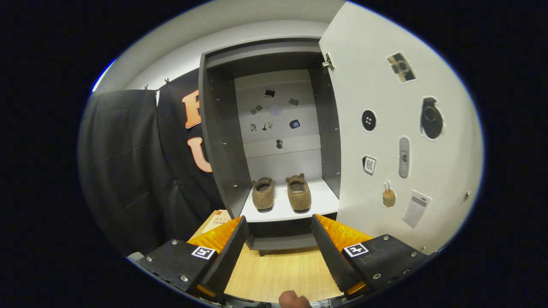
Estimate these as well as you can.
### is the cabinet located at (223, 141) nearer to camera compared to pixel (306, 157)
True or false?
True

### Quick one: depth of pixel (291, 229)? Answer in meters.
Around 0.531 m.

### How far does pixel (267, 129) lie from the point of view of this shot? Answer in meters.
The depth is 0.608 m.

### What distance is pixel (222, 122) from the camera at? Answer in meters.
It's roughly 0.407 m from the lens.

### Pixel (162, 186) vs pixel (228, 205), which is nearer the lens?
Pixel (228, 205) is in front.

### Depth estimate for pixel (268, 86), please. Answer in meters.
0.552 m, roughly.

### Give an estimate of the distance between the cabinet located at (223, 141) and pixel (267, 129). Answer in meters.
About 0.255 m.

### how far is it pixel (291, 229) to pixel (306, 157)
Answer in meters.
Roughly 0.375 m in a straight line.

